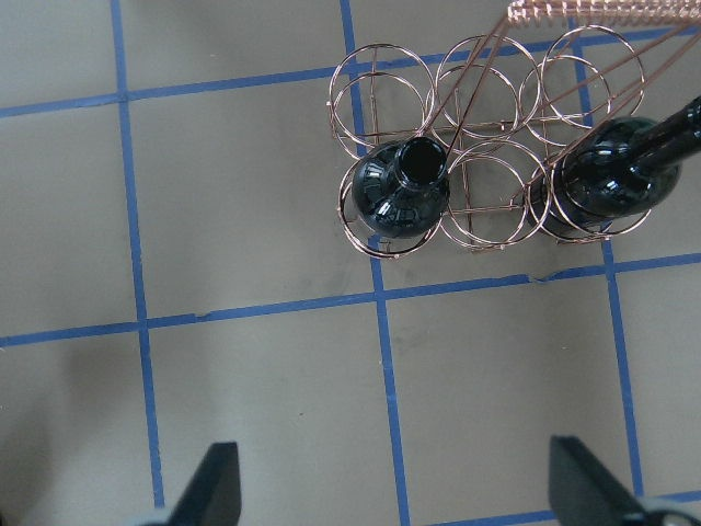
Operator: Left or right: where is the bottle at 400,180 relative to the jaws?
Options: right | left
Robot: right
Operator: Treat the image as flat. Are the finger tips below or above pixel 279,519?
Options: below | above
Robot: above
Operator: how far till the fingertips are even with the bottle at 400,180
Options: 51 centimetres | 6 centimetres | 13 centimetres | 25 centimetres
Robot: 13 centimetres
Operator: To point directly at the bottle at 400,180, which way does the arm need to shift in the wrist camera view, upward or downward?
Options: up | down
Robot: up
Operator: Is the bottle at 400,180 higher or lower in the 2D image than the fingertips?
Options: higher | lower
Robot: higher
